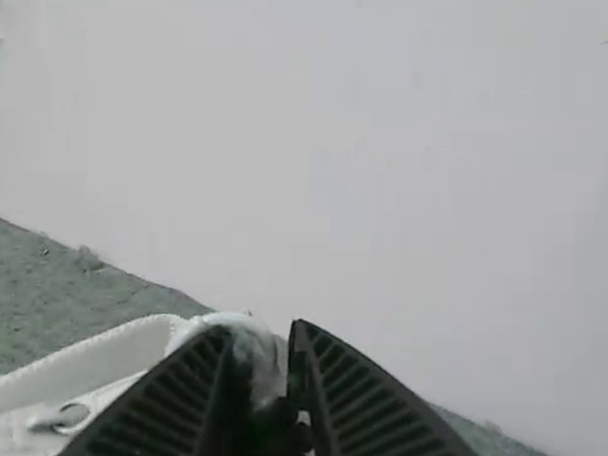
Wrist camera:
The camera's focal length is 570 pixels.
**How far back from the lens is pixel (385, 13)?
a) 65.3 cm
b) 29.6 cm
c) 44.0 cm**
c)

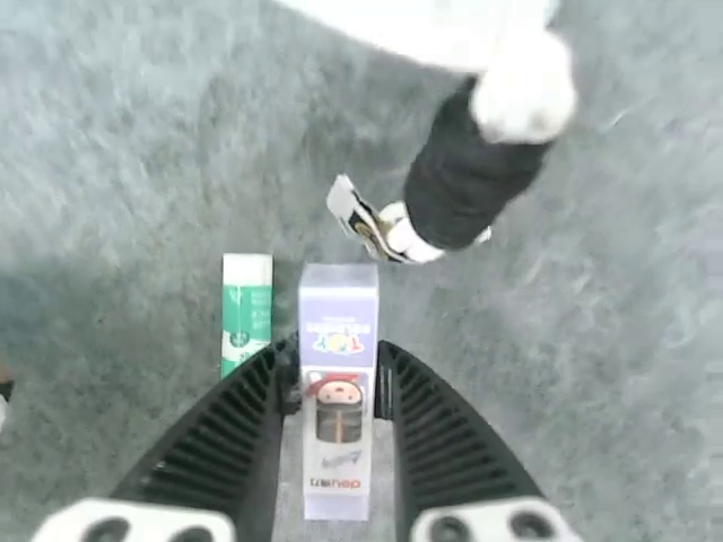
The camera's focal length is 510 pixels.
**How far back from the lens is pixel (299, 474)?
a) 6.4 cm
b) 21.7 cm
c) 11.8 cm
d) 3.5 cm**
b)

